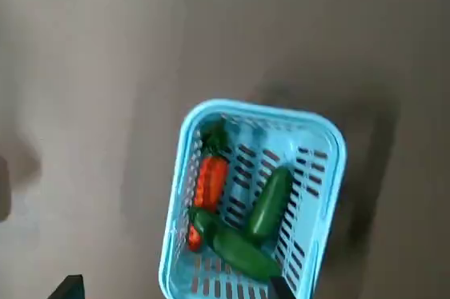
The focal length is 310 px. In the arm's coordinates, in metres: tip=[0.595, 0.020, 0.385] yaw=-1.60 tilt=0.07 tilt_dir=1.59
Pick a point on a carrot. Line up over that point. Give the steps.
Carrot: pixel (209, 186)
Spot straight below the gripper: (204, 178)
Gap right in the picture ≈ 0.007 m
Gap up in the picture ≈ -0.013 m
Picture right, in the arm's axes = (cos(yaw), sin(yaw)) = (cos(-1.60), sin(-1.60)) = (-0.029, -1.000)
Picture up, in the arm's axes = (-sin(yaw), cos(yaw)) = (1.000, -0.029)
Move = gap right · picture right + gap up · picture up = 0.007 · (-0.029, -1.000) + (-0.013) · (1.000, -0.029) = (-0.013, -0.007) m
New position = tip + move = (0.595, 0.020) + (-0.013, -0.007) = (0.582, 0.013) m
Length of the move = √((-0.013)² + (-0.007)²) = 0.015 m
Lined up before moving (within 0.02 m)? 0.015 < 0.02, so yes
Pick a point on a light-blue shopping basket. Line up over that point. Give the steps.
Light-blue shopping basket: pixel (178, 208)
Spot straight below the gripper: (204, 178)
Gap right in the picture ≈ -0.030 m
Gap up in the picture ≈ -0.024 m
Picture right, in the arm's axes = (cos(yaw), sin(yaw)) = (cos(-1.60), sin(-1.60)) = (-0.029, -1.000)
Picture up, in the arm's axes = (-sin(yaw), cos(yaw)) = (1.000, -0.029)
Move = gap right · picture right + gap up · picture up = -0.030 · (-0.029, -1.000) + (-0.024) · (1.000, -0.029) = (-0.023, 0.031) m
New position = tip + move = (0.595, 0.020) + (-0.023, 0.031) = (0.572, 0.051) m
Length of the move = √((-0.023)² + 0.031²) = 0.039 m
Lined up before moving (within 0.02 m)? 0.039 ≥ 0.02, so no
